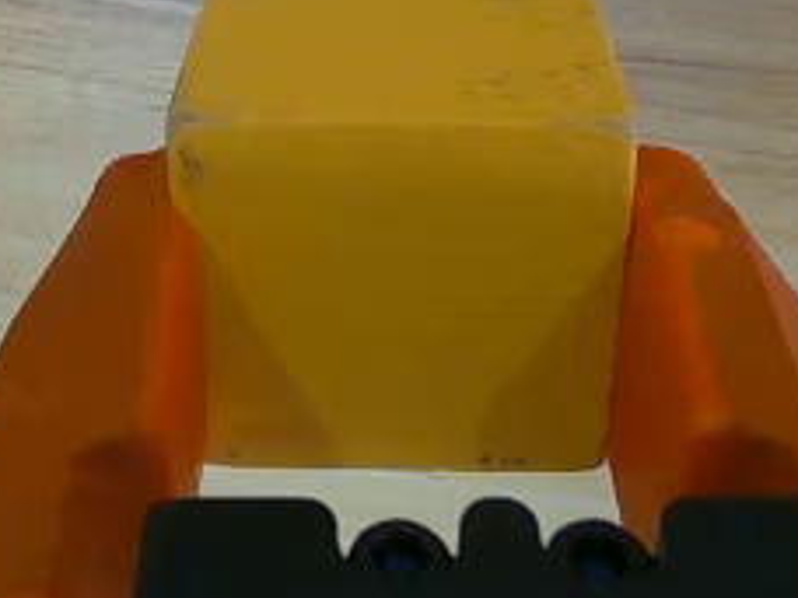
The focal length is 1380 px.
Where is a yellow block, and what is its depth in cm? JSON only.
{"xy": [400, 138], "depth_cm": 12.1}
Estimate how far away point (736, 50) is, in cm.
24.2
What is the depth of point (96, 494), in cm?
9.8
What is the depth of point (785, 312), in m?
0.11
